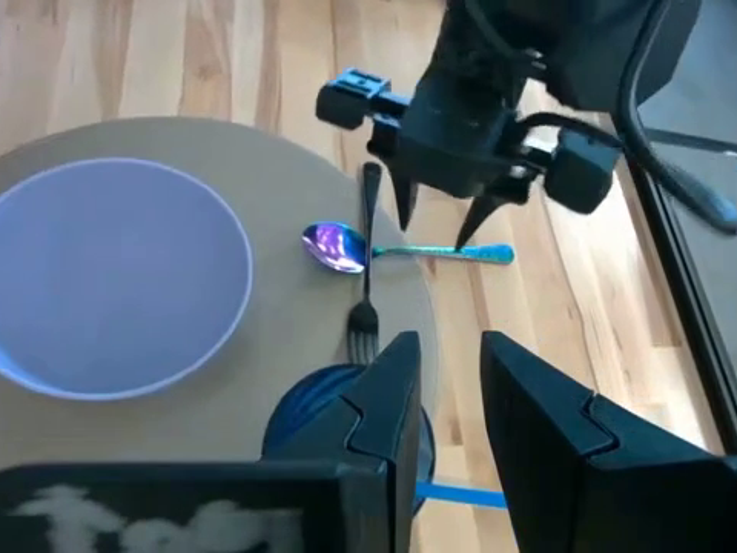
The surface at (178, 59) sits 0.460 m from the camera.
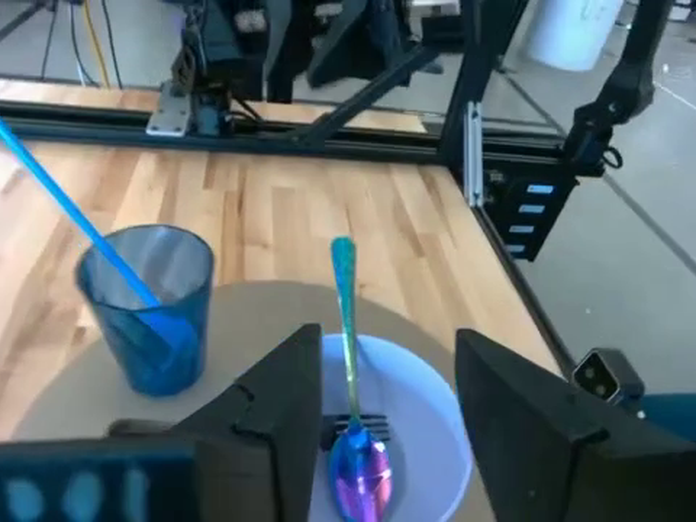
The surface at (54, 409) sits 0.350 m from the camera.
